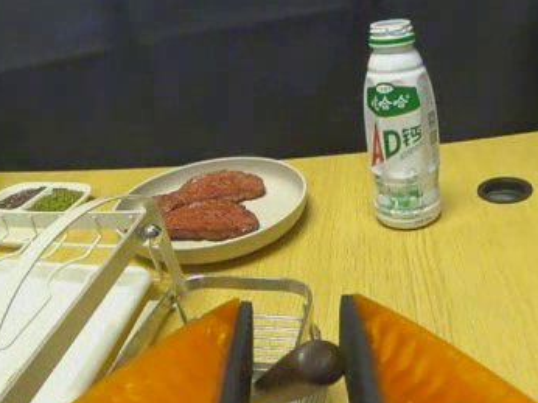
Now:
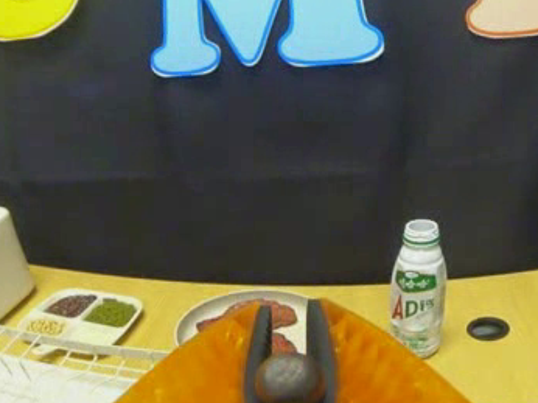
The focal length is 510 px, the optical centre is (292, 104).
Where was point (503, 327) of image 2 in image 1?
[525, 190]
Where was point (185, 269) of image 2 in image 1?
[146, 148]
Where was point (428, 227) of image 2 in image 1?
[398, 25]
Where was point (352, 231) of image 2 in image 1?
[328, 78]
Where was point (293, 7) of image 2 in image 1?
out of view
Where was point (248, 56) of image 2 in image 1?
out of view
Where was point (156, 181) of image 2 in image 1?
[110, 54]
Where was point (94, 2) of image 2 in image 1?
out of view
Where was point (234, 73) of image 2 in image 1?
out of view
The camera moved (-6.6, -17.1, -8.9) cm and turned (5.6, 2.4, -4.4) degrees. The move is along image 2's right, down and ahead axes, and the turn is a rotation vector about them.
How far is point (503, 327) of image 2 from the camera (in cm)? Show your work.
Match in image 1: (525, 190)
Lens distortion: too large to triangulate
Depth by eye: about 54.5 cm
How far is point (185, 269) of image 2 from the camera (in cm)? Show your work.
Match in image 1: (146, 148)
Lens distortion: too large to triangulate
Depth by eye: about 77.2 cm
